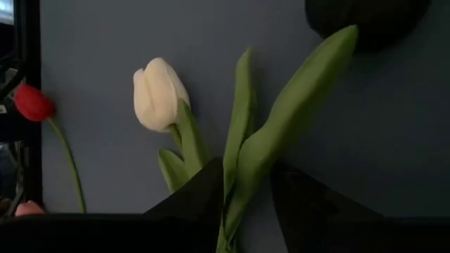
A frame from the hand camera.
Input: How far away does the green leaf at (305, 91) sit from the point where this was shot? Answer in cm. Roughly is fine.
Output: 8 cm.
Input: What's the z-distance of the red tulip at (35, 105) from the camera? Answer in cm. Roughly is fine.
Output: 28 cm.
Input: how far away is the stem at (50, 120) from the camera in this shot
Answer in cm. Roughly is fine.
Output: 31 cm.
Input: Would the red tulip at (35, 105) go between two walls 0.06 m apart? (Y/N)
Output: Y.
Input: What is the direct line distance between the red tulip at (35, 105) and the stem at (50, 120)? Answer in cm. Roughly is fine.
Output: 3 cm.
